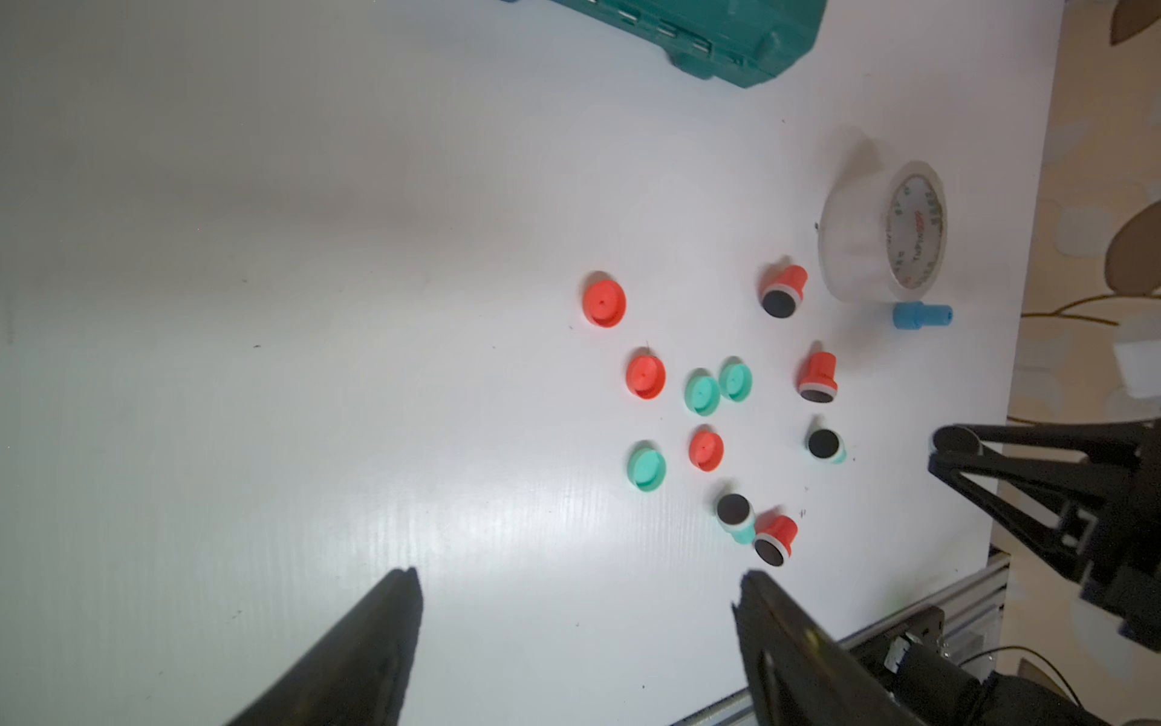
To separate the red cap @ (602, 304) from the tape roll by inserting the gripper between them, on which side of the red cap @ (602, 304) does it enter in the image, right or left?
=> right
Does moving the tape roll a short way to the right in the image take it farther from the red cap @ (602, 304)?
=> yes
